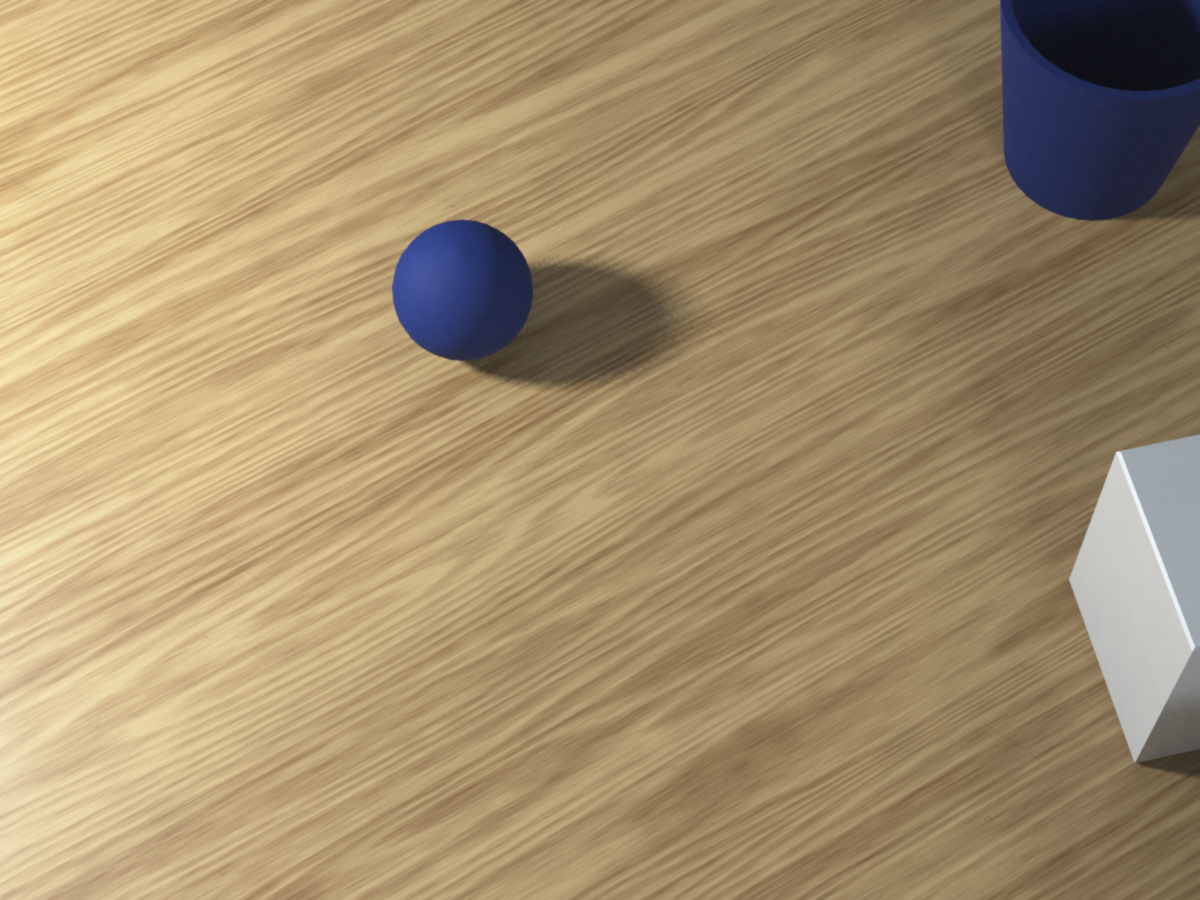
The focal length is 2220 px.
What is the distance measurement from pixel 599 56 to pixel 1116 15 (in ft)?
0.554

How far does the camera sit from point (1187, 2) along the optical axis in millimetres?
681

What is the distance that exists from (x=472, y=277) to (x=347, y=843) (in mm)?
168

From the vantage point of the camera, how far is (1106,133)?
25.71 inches

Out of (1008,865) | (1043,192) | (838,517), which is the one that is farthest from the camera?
(1043,192)

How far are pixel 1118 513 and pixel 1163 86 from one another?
0.185m

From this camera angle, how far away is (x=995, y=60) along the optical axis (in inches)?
29.04

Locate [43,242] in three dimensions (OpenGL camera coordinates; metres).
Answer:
(-0.179, 0.067, -0.712)

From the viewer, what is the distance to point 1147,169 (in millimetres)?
677

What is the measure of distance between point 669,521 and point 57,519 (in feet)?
0.601

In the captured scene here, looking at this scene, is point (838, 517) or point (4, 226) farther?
point (4, 226)

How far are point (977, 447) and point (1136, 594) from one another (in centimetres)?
9.6

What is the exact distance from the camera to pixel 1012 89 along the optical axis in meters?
0.670

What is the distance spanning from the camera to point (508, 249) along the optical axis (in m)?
0.663

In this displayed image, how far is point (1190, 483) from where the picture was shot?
0.571m

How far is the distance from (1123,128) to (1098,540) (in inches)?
5.00

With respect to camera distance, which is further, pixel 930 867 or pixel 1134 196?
pixel 1134 196

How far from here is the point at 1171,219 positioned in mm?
705

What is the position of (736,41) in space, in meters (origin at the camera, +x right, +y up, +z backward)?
(0.046, 0.137, -0.744)

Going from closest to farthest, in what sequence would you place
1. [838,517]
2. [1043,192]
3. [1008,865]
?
[1008,865], [838,517], [1043,192]

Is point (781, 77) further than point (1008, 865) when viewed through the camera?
Yes

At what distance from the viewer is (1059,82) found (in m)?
0.639

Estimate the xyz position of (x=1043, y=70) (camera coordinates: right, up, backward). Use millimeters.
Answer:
(128, 110, -640)
